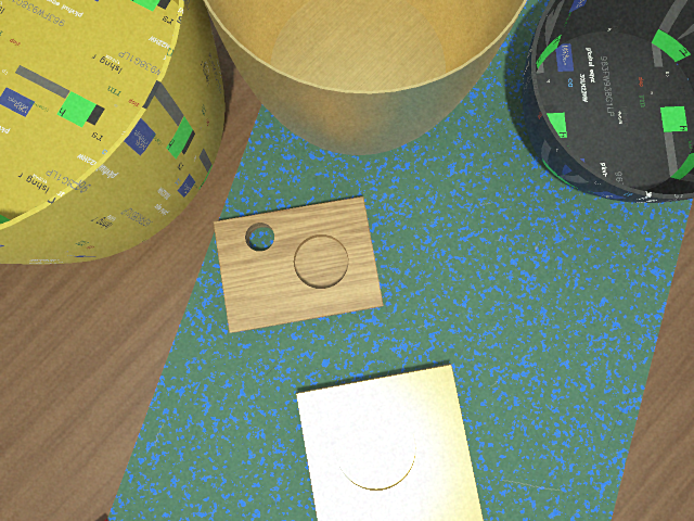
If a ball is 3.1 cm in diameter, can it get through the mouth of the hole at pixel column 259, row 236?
Nope

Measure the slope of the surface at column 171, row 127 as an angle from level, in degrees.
87 degrees

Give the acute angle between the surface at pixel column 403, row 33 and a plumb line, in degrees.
90 degrees

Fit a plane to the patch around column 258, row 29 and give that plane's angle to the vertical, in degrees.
15 degrees

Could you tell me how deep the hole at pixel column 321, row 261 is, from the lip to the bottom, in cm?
0.9 cm

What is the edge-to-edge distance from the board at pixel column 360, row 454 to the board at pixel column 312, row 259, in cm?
3.9 cm

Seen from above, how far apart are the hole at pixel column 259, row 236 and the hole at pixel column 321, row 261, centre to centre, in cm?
3.7 cm

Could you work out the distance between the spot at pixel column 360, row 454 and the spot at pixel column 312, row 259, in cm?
11.2 cm

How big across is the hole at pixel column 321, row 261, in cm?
3.1 cm

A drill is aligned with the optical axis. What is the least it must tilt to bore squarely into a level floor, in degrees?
8 degrees

